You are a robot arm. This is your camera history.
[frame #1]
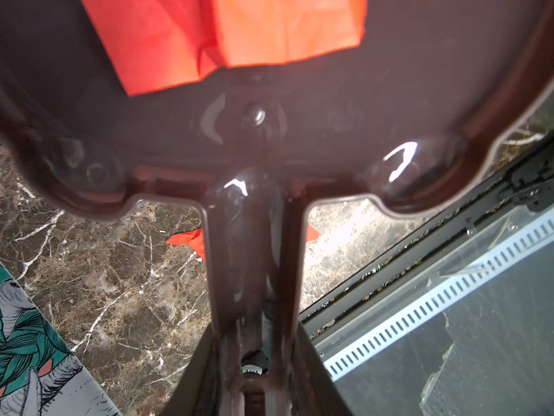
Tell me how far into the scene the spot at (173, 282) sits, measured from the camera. 404 mm
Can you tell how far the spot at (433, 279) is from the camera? 405 mm
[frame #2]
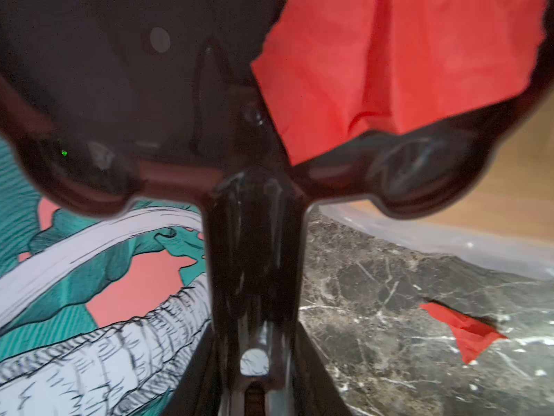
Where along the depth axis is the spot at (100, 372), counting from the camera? 324 mm
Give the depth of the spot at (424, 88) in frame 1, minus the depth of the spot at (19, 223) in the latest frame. -220 mm
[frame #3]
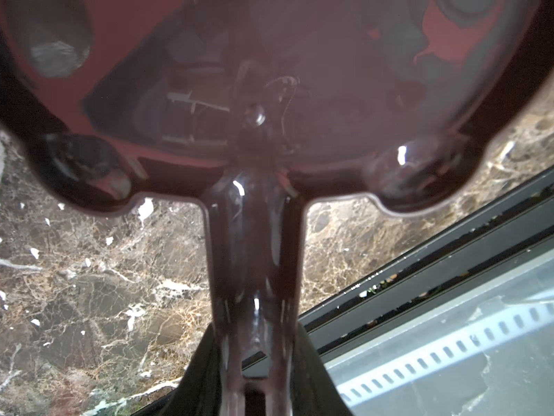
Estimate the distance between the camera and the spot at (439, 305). 192 mm
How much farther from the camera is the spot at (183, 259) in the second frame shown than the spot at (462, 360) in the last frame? 232 mm
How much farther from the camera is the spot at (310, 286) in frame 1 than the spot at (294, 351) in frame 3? 339 mm
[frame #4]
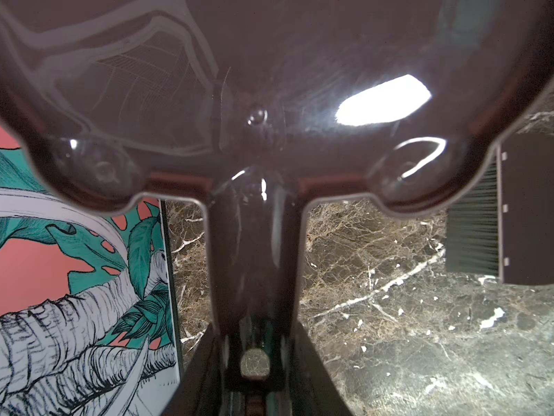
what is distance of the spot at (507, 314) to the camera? 305 mm
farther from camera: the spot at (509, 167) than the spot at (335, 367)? No
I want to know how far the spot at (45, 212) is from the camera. 341 mm
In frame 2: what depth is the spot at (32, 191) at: 299 mm
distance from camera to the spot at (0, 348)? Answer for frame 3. 184 mm
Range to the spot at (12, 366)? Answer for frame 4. 261 mm
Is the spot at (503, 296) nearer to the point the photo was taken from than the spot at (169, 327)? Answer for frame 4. Yes
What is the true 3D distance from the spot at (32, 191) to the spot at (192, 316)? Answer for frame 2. 321 mm
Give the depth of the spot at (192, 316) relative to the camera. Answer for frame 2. 447 mm
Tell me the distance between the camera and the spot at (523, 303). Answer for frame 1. 412 mm
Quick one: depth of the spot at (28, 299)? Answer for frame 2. 279 mm
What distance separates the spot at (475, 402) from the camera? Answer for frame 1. 435 mm
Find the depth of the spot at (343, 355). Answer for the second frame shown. 435 mm
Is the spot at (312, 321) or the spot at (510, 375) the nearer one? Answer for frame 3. The spot at (312, 321)
